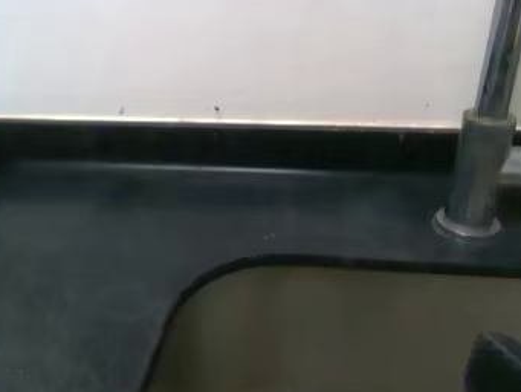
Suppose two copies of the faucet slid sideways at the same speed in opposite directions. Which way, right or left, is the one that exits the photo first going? right
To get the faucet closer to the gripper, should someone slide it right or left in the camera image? left
